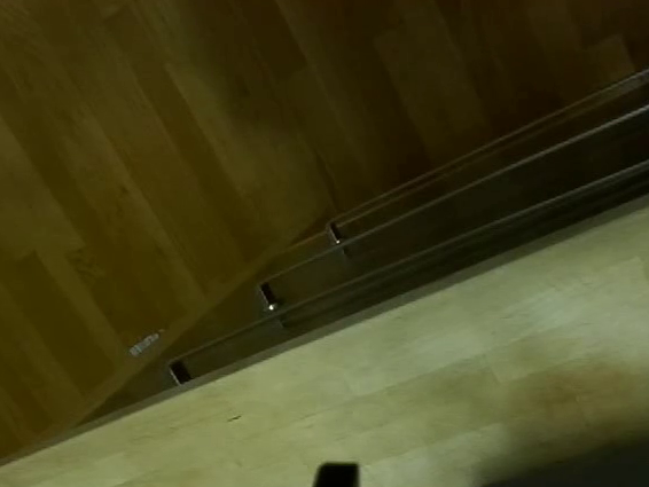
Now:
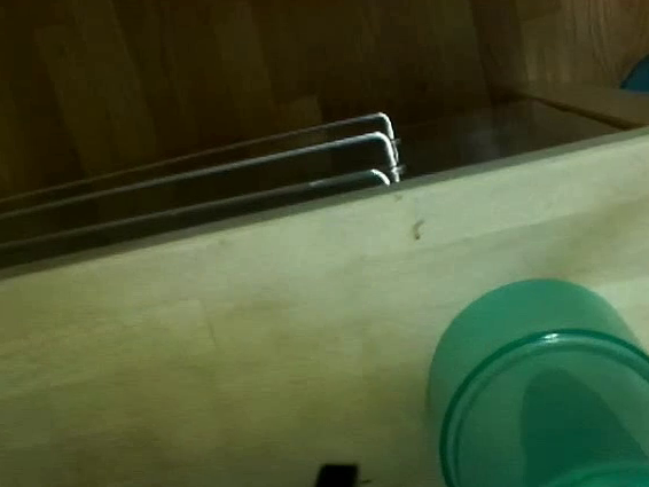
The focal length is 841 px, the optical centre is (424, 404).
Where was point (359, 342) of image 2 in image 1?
out of view
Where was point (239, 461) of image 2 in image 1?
out of view
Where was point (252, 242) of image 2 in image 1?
out of view
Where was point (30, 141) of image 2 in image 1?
[379, 132]
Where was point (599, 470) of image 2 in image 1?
out of view
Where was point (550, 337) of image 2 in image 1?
out of view
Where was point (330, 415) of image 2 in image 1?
out of view
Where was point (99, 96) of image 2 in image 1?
[429, 80]
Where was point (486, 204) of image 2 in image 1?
out of view
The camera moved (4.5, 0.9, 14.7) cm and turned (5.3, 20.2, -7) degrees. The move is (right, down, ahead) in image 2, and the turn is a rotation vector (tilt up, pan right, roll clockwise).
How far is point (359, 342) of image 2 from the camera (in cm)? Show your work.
Match in image 1: out of view, so can't triangulate
Depth ≈ 33.6 cm
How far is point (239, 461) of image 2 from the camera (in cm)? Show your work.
Match in image 1: out of view, so can't triangulate
Depth ≈ 35.5 cm
